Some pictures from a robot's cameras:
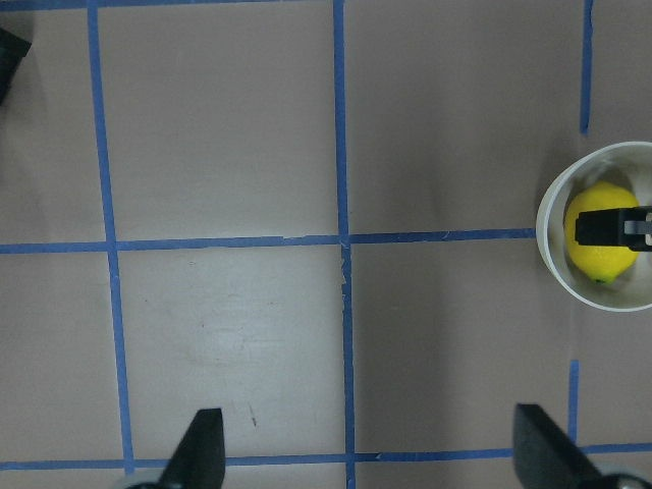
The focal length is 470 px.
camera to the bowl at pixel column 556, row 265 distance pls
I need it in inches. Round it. 18
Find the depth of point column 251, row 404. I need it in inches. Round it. 20
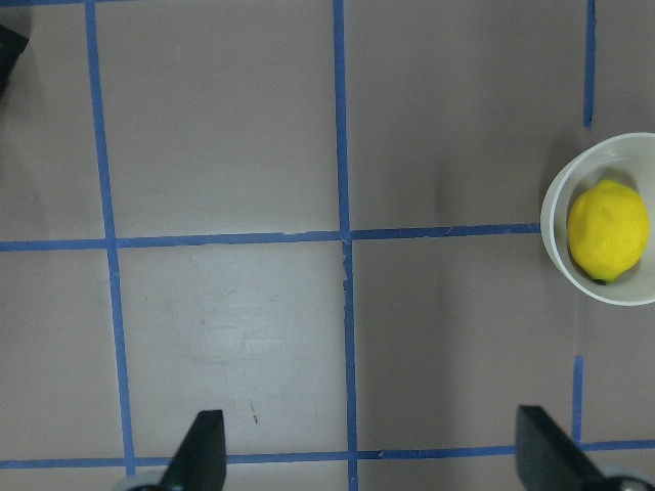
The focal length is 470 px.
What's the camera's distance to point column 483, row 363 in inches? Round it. 20
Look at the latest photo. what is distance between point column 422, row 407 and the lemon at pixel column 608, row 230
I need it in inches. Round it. 10
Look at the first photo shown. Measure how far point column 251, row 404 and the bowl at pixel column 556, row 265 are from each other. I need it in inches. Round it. 14
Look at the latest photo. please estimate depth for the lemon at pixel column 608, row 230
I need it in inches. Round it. 17
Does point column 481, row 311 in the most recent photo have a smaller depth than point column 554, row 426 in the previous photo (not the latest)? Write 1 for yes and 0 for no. 0
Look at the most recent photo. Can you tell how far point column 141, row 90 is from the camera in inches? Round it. 18
